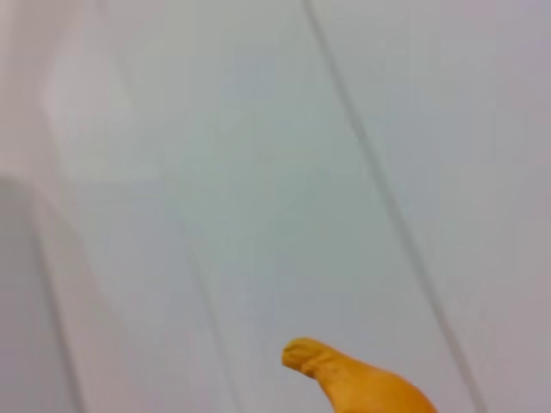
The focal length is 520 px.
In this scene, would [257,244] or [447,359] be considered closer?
[447,359]

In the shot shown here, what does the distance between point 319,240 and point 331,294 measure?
51 mm

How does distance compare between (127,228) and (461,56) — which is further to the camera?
(127,228)

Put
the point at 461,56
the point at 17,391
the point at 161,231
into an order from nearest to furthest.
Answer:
the point at 461,56 → the point at 161,231 → the point at 17,391

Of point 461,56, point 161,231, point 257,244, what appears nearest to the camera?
point 461,56

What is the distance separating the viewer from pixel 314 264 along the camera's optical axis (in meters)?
0.49

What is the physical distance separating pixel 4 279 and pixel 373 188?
105.9 cm

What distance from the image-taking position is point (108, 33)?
757 millimetres

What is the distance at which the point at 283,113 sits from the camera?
49.3 cm

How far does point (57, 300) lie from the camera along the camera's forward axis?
1.22 metres

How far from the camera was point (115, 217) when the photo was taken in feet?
2.84

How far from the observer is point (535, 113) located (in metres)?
0.33

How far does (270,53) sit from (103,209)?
52.3 centimetres

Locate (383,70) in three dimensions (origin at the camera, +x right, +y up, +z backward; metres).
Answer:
(0.079, 0.106, -0.406)

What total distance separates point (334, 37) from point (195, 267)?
0.36 meters

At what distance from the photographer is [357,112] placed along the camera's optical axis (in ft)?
1.41

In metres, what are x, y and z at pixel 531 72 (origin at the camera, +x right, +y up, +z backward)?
(0.156, 0.084, -0.328)

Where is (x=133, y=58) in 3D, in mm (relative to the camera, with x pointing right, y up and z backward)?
(-200, 203, -709)

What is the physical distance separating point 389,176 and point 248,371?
1.044 ft

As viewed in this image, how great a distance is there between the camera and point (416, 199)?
401 millimetres

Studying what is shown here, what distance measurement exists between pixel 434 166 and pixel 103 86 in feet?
1.93

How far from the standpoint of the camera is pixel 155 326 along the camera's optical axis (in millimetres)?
810

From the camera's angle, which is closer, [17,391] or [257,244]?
[257,244]
